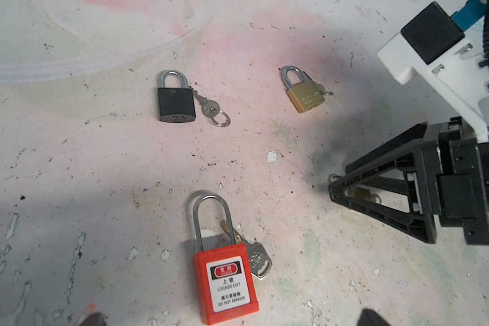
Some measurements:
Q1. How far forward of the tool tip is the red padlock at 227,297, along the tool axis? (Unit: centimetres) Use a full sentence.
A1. Projected onto the approach axis, the distance from the fingertips to the red padlock at 227,297 comes to 8.0 centimetres.

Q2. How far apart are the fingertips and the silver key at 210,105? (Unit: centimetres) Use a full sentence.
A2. Right now, the silver key at 210,105 is 21.1 centimetres from the gripper tips.

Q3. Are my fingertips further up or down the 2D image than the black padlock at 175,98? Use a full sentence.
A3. In the 2D image, the fingertips appear further down.

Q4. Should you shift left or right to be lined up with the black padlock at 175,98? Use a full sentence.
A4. With respect to the fingers, the black padlock at 175,98 is located on the left.

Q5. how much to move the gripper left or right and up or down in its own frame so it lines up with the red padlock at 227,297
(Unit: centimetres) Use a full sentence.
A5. The alignment correction needed for the red padlock at 227,297 in the gripper's own frame is 0.1 centimetres right and 8.6 centimetres down.

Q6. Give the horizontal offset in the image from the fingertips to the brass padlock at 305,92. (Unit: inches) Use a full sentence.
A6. The lateral offset of the brass padlock at 305,92 from the gripper fingertips is 3.4 inches right.

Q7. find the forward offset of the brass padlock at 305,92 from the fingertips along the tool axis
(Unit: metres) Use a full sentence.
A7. The axial distance from the jaws to the brass padlock at 305,92 is 0.249 metres.

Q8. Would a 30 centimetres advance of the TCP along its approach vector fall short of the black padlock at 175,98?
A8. nope

